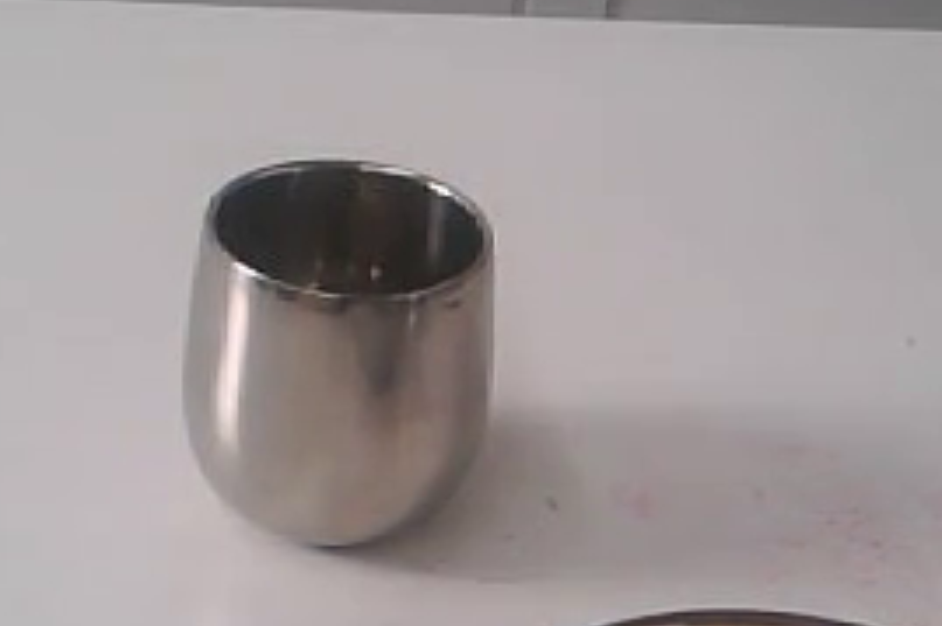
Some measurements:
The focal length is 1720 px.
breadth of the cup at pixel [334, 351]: 7.9 cm
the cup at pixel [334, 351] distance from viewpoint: 42.3 cm
